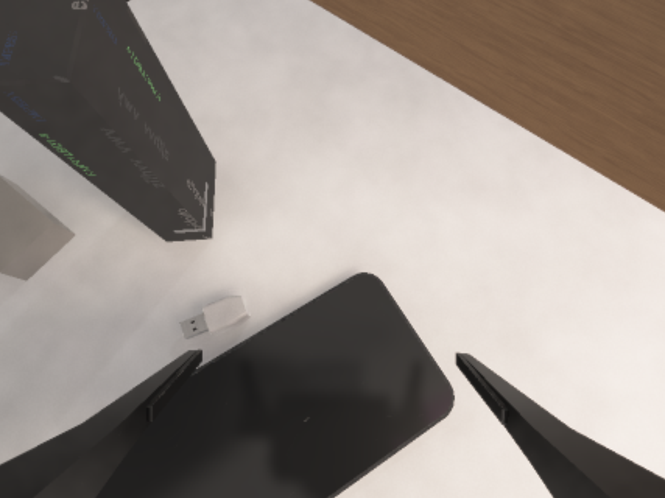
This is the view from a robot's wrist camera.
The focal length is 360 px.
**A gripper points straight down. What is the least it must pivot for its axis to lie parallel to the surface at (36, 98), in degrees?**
0

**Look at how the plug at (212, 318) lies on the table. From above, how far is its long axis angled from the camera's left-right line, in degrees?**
23

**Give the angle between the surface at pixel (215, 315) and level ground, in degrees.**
1

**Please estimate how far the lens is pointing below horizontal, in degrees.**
71

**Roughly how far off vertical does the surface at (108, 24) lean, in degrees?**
0

